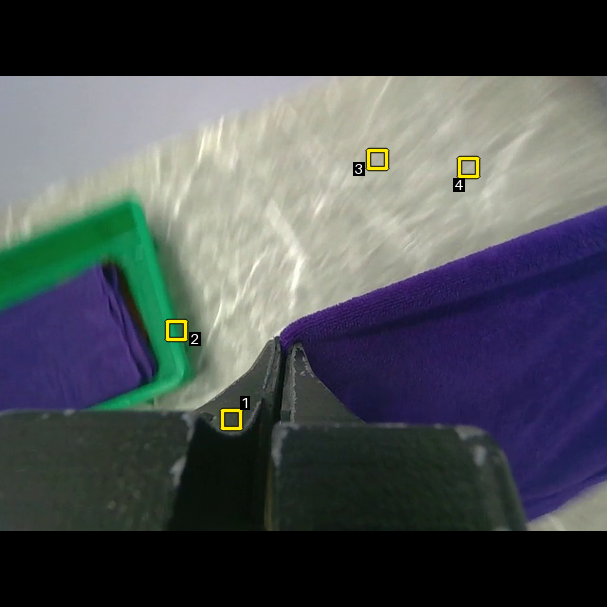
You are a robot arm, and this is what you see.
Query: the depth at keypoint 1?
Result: ~74 mm
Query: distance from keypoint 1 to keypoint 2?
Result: ~327 mm
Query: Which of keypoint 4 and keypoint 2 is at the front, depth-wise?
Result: keypoint 2
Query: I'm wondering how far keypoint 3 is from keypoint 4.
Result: ~116 mm
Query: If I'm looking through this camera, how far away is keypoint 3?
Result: ~492 mm
